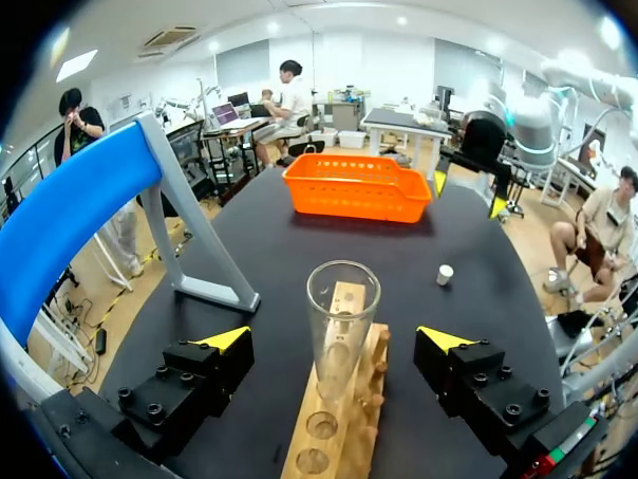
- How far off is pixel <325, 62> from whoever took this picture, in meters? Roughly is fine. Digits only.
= 3.75
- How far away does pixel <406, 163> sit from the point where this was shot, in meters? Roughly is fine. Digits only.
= 2.05
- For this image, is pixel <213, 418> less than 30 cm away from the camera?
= yes
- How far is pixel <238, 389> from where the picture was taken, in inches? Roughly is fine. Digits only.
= 8
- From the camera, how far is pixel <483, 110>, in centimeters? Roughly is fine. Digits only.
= 24
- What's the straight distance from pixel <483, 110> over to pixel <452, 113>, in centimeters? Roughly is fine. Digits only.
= 483
